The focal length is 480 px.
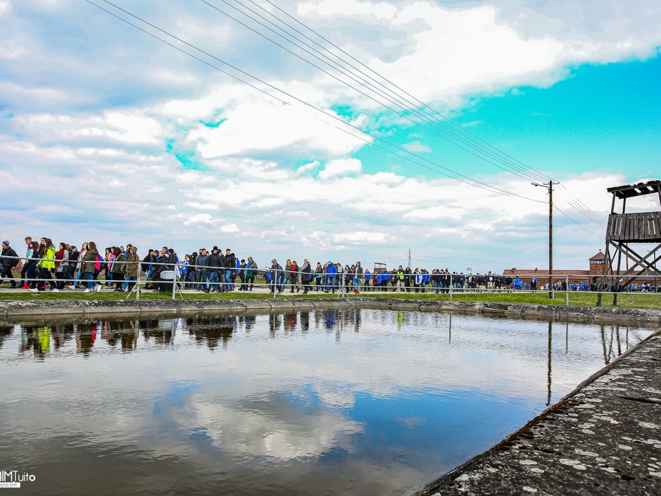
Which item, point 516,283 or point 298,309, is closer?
point 298,309

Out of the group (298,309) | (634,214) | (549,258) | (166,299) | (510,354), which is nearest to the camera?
(510,354)

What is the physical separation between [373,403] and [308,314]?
975cm

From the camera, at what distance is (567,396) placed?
328 cm

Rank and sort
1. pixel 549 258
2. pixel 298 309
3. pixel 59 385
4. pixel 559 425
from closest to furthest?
1. pixel 559 425
2. pixel 59 385
3. pixel 298 309
4. pixel 549 258

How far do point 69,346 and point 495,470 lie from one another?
620 cm

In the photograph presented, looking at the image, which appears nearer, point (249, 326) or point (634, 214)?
point (249, 326)

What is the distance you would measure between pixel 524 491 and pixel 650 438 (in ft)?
3.37

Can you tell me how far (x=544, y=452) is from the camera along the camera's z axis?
2.16 metres

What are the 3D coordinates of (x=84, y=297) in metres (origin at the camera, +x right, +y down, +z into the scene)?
(-6.55, 1.34, 12.84)

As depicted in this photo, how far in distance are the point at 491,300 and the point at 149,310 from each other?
1289 centimetres

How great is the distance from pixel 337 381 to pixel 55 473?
2.68 metres

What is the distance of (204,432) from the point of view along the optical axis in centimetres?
313

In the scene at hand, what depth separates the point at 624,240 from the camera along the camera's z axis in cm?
1846

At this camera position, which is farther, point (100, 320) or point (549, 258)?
point (549, 258)

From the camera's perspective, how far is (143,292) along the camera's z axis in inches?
669

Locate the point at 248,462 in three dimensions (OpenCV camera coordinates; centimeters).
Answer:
(-46, 120, 267)

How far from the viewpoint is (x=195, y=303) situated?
12.7m

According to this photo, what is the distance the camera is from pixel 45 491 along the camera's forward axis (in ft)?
7.52

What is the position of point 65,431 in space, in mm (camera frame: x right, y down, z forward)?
(-1705, 1186, 3109)

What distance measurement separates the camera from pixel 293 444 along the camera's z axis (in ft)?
9.72

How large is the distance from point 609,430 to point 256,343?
550cm

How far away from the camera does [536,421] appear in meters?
2.65
